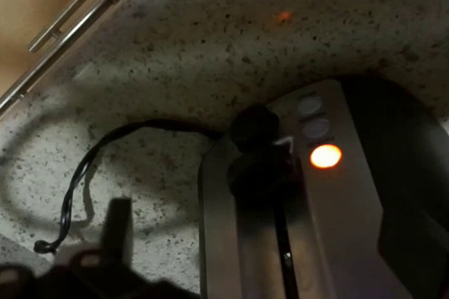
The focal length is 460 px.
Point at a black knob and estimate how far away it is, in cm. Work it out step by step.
Location: (255, 124)
Opposite edges: (233, 142), (275, 114)
Apparent size = √((275 - 233)² + (142 - 114)²) = 50 px
True size ≈ 2.8 cm
Distance = focal length × true size / apparent size = 460 × 2.8 / 50 = 25.8 cm
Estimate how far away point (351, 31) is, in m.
0.267
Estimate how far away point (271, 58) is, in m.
0.280
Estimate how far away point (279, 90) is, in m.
0.294
